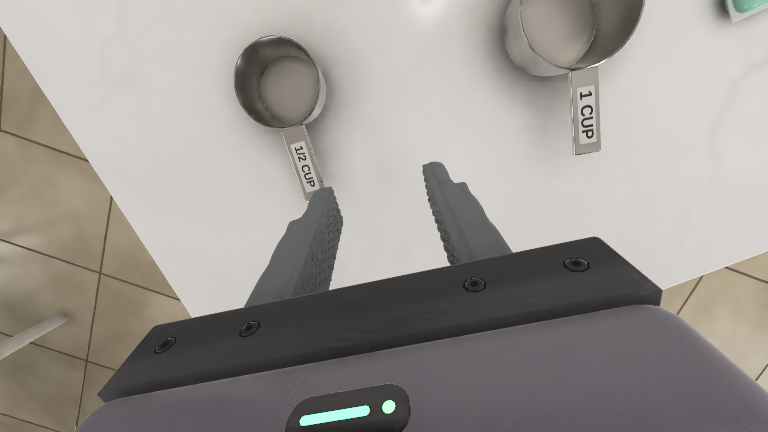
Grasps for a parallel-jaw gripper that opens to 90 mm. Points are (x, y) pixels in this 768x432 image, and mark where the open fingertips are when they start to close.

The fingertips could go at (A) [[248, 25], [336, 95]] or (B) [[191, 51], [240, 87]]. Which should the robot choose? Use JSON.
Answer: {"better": "A", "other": "finger_hits_object"}

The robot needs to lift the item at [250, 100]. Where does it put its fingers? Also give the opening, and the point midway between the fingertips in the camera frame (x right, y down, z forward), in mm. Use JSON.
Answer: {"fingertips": [[255, 126], [313, 39]], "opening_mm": 88, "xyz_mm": [-86, -112, 276]}

